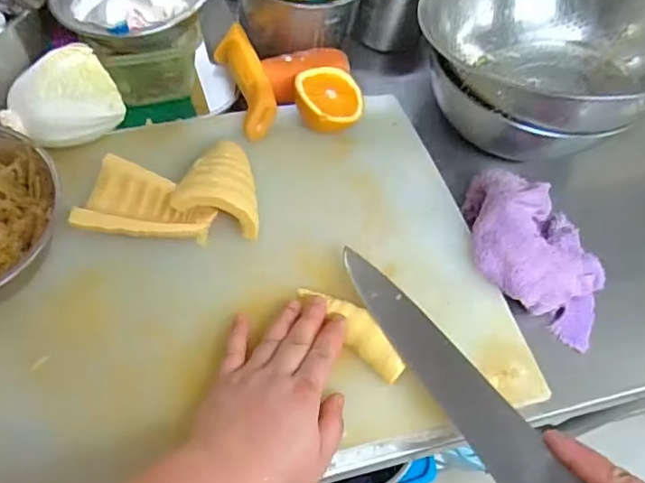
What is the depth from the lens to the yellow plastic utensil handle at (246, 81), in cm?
56.5
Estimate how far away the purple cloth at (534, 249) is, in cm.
50.6
